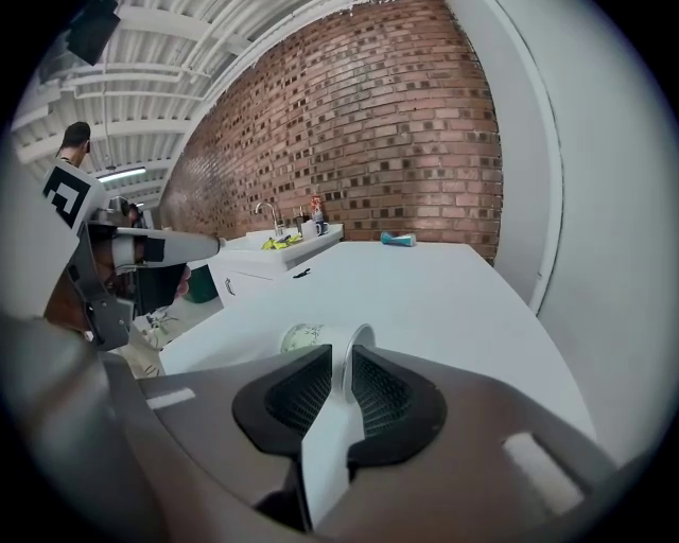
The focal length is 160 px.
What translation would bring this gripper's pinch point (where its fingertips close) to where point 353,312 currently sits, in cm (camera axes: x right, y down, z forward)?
(2.9, 2.2, 16.4)

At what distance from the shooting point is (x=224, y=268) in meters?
0.92

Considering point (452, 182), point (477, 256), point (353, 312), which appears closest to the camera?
point (353, 312)

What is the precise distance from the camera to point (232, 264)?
832mm

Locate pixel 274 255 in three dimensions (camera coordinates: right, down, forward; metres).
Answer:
(-0.254, -0.053, 0.580)

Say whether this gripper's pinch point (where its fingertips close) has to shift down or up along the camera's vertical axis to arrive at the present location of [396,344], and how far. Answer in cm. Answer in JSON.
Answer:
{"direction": "down", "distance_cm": 4.7}

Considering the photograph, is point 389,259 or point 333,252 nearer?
point 389,259

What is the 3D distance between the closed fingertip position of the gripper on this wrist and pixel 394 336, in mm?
136

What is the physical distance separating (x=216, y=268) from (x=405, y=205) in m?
1.29

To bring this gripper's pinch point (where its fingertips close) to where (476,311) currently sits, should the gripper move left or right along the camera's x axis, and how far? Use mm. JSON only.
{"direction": "right", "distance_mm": 238}

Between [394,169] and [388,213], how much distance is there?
230mm

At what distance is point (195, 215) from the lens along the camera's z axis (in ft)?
6.58

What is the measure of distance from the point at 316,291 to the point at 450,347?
27.3 cm

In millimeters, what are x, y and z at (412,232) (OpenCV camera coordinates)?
(370, -188, 781)

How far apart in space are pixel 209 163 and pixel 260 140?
107.2 cm

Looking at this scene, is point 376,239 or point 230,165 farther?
point 230,165

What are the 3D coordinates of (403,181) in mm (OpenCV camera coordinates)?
(310, -432, 706)

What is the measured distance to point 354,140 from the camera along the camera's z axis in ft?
2.37

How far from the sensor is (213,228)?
177.6 cm

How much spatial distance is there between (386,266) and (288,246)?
0.40 meters

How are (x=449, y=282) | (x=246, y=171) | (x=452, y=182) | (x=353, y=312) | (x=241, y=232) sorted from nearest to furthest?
(x=353, y=312) < (x=449, y=282) < (x=452, y=182) < (x=246, y=171) < (x=241, y=232)

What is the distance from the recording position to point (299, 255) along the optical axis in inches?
24.95

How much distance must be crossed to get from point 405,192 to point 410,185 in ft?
0.14

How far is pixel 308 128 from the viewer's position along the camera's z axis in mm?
799

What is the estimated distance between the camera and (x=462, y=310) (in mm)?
231

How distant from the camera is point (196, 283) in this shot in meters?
1.81
